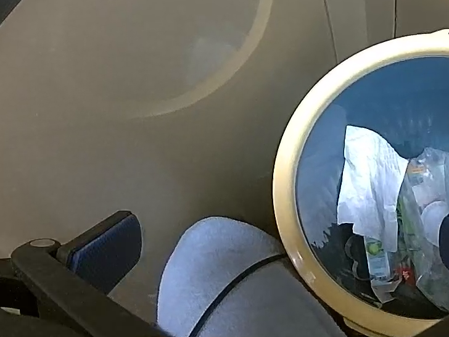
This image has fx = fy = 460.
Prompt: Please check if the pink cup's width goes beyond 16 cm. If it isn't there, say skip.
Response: skip

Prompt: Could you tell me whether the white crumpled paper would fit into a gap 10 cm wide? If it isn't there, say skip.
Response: Yes.

